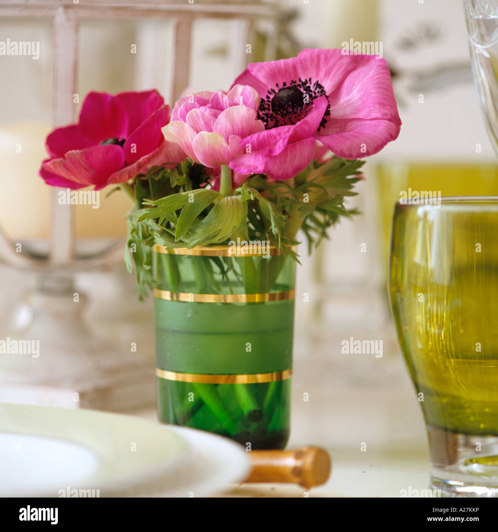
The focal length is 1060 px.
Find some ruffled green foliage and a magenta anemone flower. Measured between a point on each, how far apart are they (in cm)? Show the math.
Ruffled green foliage: pixel (237, 212), depth ~ 47.3 cm
Magenta anemone flower: pixel (317, 110), depth ~ 46.0 cm
Offset across the image ~ 5.6 cm
Depth offset = 47.3 - 46.0 = 1.3 cm
Distance = sqrt(offset across the image**2 + depth offset**2) = sqrt(5.6**2 + 1.3**2) = 5.7 cm
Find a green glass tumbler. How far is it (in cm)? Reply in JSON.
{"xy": [225, 341], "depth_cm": 50.7}
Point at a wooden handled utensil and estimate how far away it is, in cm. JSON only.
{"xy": [291, 466], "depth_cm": 42.6}
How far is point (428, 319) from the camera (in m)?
0.483
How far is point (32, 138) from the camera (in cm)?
67.2
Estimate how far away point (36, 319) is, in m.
0.681
